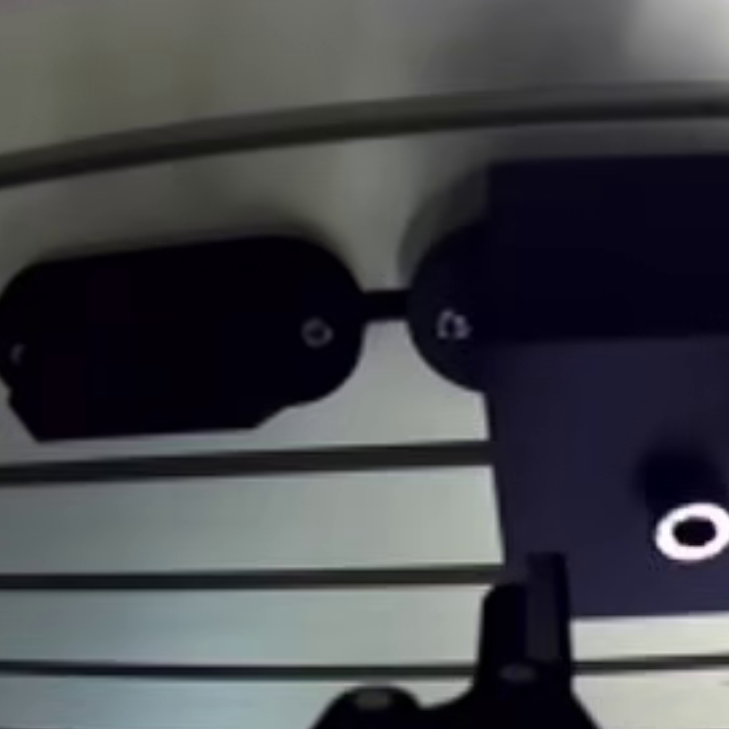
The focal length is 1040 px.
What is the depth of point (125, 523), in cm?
30.7
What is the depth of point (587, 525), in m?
0.203
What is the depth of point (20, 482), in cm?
29.7
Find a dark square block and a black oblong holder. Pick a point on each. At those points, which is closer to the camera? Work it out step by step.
Dark square block: pixel (692, 294), depth ≈ 18.1 cm
Black oblong holder: pixel (168, 337), depth ≈ 24.0 cm
Compare the depths: 18.1 < 24.0
Answer: dark square block
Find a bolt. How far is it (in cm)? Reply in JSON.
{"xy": [692, 517], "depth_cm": 19.5}
